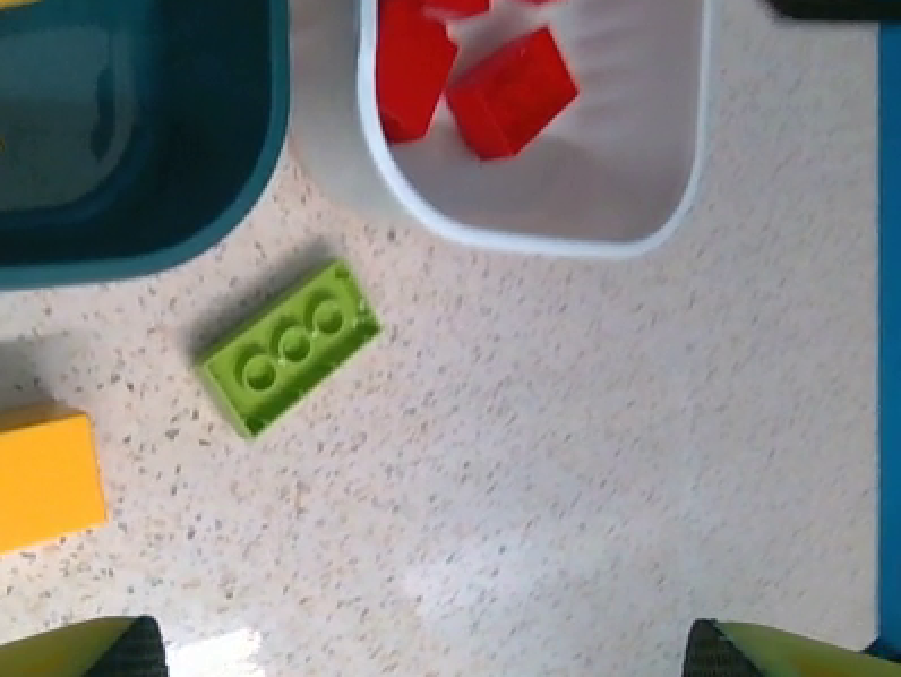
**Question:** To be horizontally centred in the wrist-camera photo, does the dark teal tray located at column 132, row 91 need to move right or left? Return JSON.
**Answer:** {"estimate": "right"}

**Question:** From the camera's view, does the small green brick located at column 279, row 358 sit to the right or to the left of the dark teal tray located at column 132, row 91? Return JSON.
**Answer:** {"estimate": "right"}

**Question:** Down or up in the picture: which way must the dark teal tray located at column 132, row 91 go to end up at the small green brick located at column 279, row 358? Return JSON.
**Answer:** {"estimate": "down"}

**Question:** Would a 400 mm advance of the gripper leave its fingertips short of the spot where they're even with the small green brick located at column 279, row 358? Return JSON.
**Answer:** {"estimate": false}

